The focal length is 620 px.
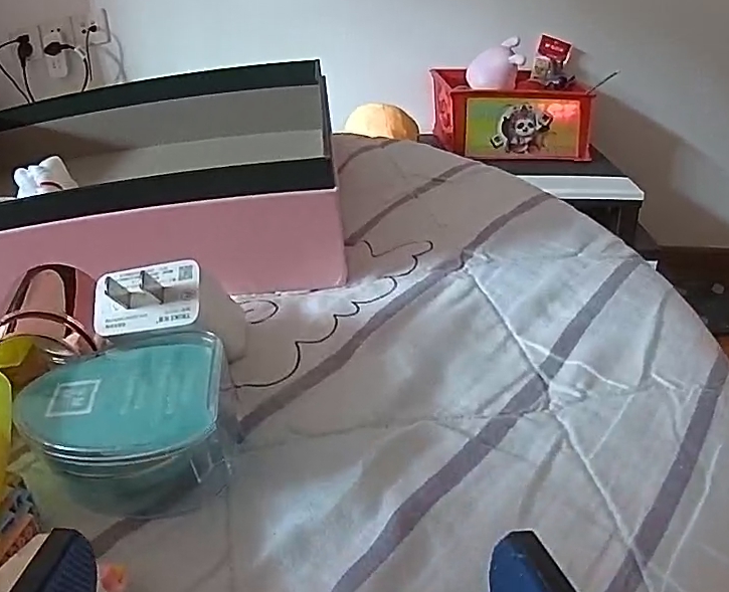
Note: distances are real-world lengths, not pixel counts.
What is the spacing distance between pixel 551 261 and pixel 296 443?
156 mm

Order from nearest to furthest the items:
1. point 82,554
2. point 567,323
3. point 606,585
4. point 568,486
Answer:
point 82,554
point 606,585
point 568,486
point 567,323

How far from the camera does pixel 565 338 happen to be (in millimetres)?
232

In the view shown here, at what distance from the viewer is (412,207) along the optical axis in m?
0.34

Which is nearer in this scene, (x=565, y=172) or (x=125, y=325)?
(x=125, y=325)

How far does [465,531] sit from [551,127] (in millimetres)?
1247

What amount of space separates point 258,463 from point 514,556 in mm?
102

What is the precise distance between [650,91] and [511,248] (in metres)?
1.43

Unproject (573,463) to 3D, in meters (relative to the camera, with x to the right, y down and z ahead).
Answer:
(0.065, 0.049, 0.178)

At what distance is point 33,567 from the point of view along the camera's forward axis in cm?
8.5

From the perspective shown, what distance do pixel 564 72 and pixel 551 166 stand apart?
308mm

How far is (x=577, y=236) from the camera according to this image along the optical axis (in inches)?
12.12

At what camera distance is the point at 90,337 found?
0.20 metres

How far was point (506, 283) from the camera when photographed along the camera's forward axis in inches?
10.49

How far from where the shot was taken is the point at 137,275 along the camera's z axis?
0.20 metres

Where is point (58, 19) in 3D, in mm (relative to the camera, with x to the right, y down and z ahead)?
(-686, -678, 1231)

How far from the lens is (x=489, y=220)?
1.046ft

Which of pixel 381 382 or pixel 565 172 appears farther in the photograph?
pixel 565 172

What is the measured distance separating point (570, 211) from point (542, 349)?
13.7cm

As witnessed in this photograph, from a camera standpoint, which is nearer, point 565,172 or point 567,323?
point 567,323

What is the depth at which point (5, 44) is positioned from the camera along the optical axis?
123.3 centimetres

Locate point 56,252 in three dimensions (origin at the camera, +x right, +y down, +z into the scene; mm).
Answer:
(-136, -22, 252)

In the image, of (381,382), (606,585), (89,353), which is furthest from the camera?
(381,382)
